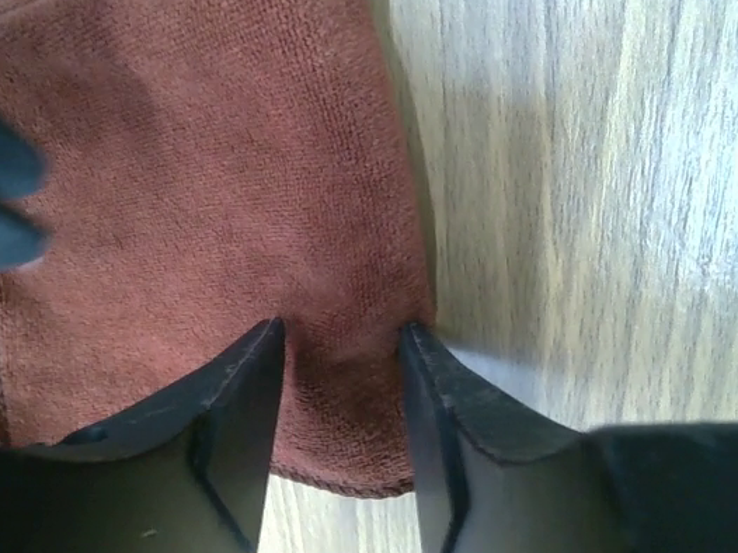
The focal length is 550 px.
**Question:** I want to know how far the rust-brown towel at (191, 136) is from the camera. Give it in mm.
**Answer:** roughly 142 mm

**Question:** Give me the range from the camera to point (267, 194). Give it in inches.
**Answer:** roughly 5.5 in

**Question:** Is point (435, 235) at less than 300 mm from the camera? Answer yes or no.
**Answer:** yes

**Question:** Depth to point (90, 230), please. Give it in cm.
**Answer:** roughly 16.5 cm

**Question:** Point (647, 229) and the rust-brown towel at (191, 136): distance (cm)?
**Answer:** roughly 11.3 cm

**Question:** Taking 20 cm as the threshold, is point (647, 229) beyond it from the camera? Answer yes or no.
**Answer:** no

